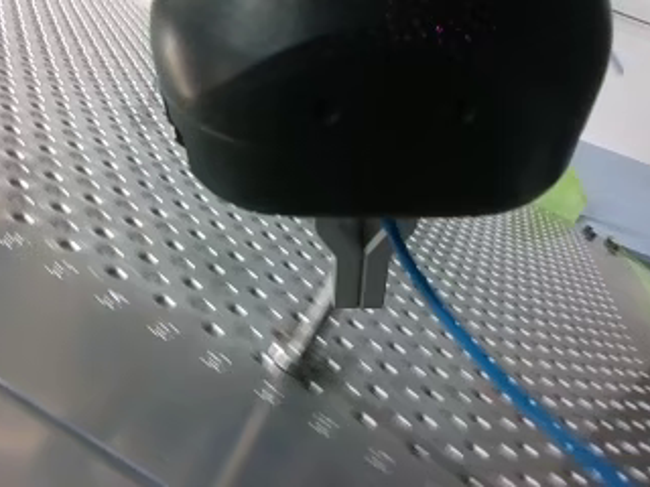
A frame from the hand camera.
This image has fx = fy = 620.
Q: I need to know: is the spot at pixel [563, 414] nearer the camera than the spot at pixel [25, 191] is? (yes/no)
A: No
Q: Estimate the camera's range to the spot at pixel [616, 185]. Answer in cm.
A: The depth is 103.3 cm.
Q: The spot at pixel [411, 455] — depth (cm)?
A: The depth is 19.4 cm.
Q: Camera distance of the spot at pixel [41, 396] (cm)?
A: About 14.8 cm.
Q: Determine whether the spot at pixel [76, 51] is located at a distance greater than 99 cm from the camera. (yes/no)
A: No
Q: How far does the camera sit from the spot at pixel [439, 447] (cm)?
A: It's about 20.5 cm away.
Q: The spot at pixel [76, 51] to the spot at pixel [25, 191], how far (cm)?
A: ~26.1 cm
